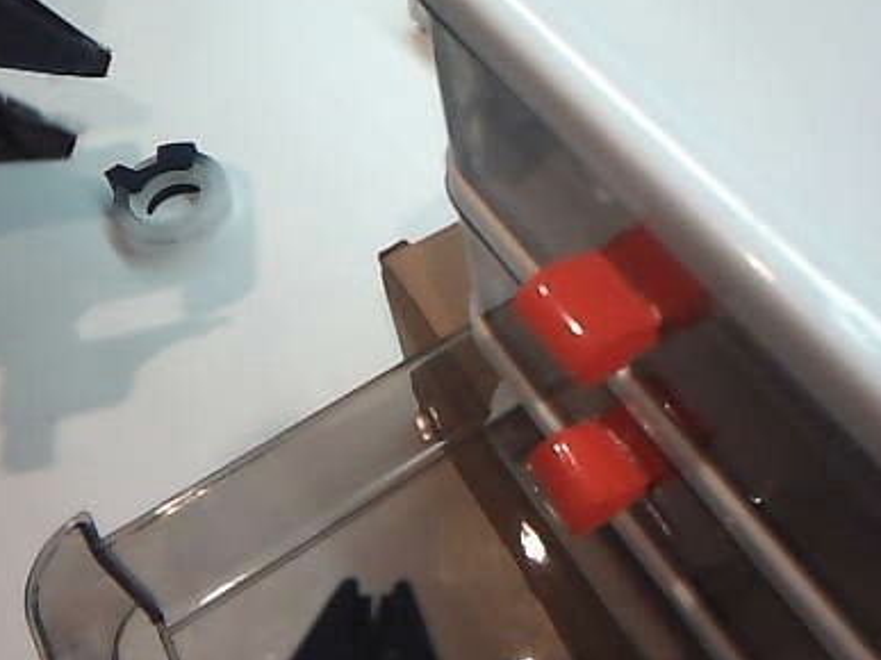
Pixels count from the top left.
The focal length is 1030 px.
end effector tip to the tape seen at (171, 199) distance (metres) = 0.38
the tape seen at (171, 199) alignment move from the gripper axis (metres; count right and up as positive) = -0.13, -0.15
